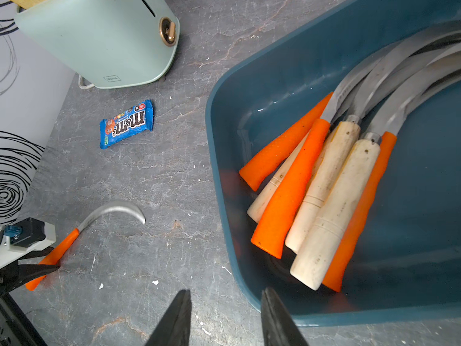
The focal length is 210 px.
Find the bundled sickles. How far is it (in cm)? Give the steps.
Location: (319, 191)
Edges: (270, 254), (460, 20)
Apparent span = √((460 − 270)² + (254 − 20)²) = 301 px
True span ≈ 28.9 cm
Depth = focal length × true span ÷ apparent span = 210 × 28.9 ÷ 301 = 20.2 cm
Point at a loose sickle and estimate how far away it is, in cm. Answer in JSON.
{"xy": [65, 243], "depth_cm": 39.8}
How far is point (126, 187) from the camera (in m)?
0.372
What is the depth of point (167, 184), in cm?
33.4
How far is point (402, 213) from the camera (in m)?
0.197
